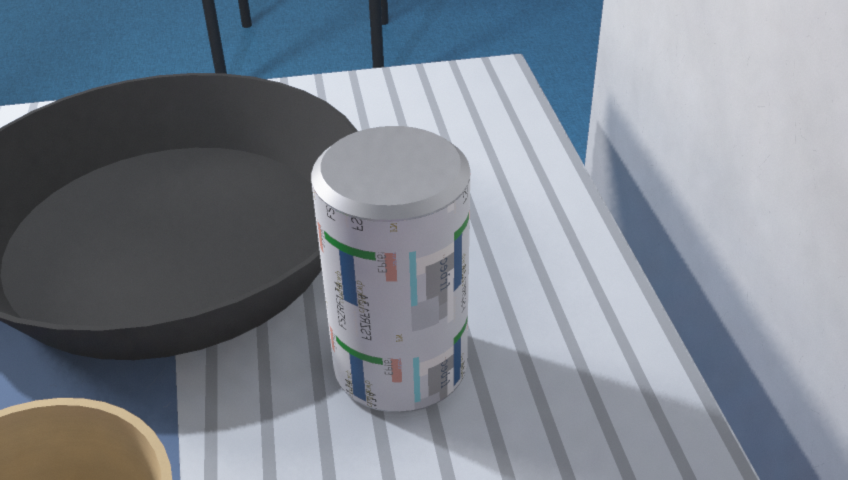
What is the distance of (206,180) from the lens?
56.9 centimetres

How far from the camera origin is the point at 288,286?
1.474ft

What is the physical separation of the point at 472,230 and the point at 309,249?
96 millimetres

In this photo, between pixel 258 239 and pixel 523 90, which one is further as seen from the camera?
pixel 523 90

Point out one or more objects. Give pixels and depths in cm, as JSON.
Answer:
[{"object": "can", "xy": [395, 264], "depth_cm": 36.3}]

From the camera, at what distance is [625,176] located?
0.701 meters

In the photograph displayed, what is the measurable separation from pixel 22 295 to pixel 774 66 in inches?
16.43

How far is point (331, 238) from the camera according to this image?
1.208ft

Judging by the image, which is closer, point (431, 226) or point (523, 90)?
point (431, 226)

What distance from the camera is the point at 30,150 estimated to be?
1.818ft

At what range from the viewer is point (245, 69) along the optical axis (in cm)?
230.6

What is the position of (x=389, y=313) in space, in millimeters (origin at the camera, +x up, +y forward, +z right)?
(-31, 380, -15)

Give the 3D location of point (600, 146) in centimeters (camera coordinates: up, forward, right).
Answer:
(7.8, 75.0, 14.7)

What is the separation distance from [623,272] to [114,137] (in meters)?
0.335

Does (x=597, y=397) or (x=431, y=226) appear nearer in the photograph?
(x=431, y=226)

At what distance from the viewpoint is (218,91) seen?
59.2 cm

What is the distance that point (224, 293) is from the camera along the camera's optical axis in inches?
19.15

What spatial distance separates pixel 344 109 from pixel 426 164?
284 millimetres
